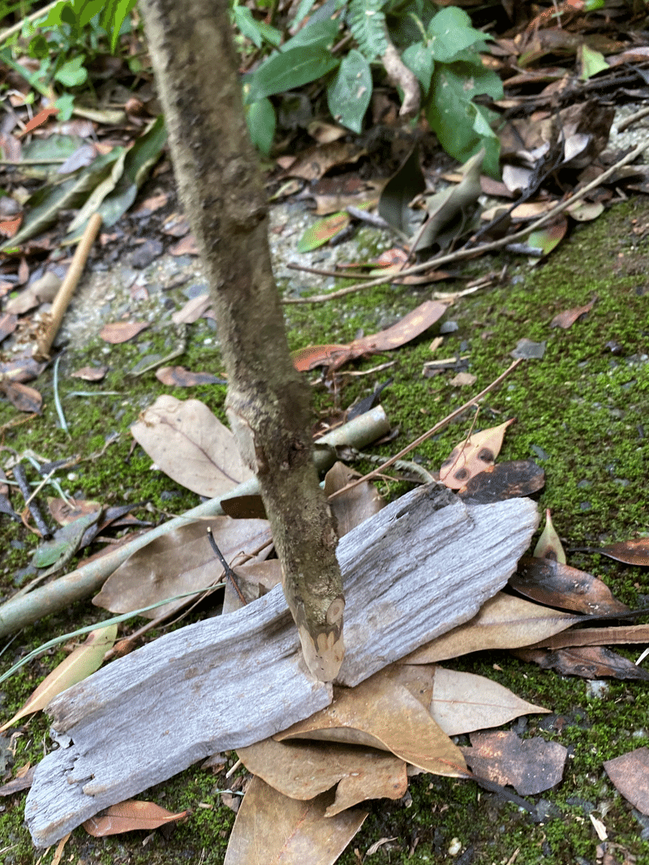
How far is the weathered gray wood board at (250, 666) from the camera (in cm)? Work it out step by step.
Opposite edges: (25, 801), (536, 505)
Real span ≈ 30.5 cm
Span in the image = √((536 - 25)² + (801 - 505)²) = 591 px
Focal length ≈ 1080 px
Depth = focal length × real span / span in the image = 1080 × 30.5 / 591 = 55.7 cm
